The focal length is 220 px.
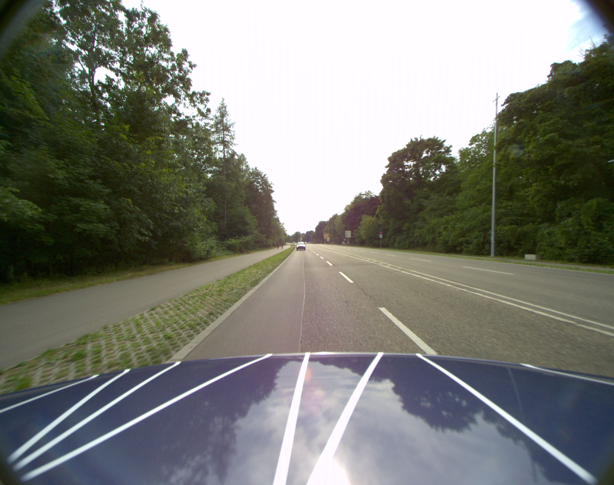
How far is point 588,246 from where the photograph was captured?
12.4m

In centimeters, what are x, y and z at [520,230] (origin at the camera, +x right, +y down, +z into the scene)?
(1677, -111, 1707)

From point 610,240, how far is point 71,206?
24.9 m

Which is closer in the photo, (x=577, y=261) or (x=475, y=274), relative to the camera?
(x=475, y=274)

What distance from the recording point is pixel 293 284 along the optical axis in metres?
8.60

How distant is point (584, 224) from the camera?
12348 mm

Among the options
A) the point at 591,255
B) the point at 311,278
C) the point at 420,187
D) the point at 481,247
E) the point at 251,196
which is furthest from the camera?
the point at 251,196

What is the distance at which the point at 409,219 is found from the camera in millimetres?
40056

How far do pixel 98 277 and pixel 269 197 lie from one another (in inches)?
1775

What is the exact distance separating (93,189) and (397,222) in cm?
4253

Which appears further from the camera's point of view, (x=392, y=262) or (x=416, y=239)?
(x=416, y=239)

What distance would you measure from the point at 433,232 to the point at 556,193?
41.8 ft

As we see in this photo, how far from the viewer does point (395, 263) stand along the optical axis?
44.9 feet

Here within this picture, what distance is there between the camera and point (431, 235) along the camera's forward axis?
90.3 ft

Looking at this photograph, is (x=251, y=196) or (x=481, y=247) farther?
(x=251, y=196)

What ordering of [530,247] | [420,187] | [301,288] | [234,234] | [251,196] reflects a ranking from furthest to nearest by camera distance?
1. [251,196]
2. [420,187]
3. [234,234]
4. [530,247]
5. [301,288]

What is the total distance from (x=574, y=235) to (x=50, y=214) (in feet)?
83.9

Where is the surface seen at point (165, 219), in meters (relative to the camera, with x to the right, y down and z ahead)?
(-8.87, -1.59, 13.38)

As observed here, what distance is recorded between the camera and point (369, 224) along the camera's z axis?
4845cm

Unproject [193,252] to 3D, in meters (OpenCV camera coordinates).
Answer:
(-8.38, 0.54, 15.76)

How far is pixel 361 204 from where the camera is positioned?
251ft

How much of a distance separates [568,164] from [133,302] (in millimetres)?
23482

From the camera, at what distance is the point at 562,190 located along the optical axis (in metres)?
14.7
